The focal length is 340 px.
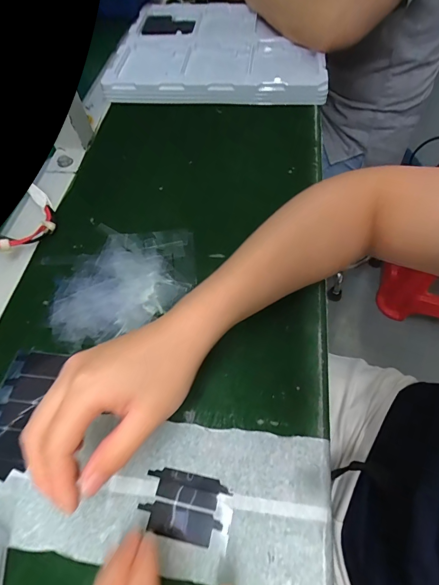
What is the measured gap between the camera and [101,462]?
0.192 m

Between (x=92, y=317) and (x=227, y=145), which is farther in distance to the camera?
(x=227, y=145)

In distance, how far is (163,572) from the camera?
218mm

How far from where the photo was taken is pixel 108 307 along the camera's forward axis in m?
0.320

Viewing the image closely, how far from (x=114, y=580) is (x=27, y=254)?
298 millimetres

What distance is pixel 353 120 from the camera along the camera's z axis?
2.202 feet

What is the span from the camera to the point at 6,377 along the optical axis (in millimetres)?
293

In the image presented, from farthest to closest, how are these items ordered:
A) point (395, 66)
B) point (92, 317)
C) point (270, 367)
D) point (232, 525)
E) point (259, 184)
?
1. point (395, 66)
2. point (259, 184)
3. point (92, 317)
4. point (270, 367)
5. point (232, 525)

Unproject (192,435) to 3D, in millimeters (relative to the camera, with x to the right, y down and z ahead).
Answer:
(-20, 109, 260)

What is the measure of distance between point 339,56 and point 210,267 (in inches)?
21.29

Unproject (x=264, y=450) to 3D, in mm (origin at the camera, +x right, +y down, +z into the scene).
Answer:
(33, 116, 250)

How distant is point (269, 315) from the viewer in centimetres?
30.6

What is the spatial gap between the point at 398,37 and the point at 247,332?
546mm

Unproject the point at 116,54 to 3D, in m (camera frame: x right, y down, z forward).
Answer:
(-0.155, -0.358, 0.513)

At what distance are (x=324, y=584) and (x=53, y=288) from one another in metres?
0.317

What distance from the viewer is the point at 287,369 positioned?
0.281m

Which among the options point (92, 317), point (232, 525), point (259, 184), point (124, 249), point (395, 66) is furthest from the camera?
point (395, 66)

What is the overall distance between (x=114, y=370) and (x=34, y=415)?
0.052m

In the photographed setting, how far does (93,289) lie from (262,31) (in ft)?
1.582

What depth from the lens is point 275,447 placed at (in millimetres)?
251

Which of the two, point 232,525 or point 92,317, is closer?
point 232,525

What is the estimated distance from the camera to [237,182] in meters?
0.396

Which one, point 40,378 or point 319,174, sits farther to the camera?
point 319,174
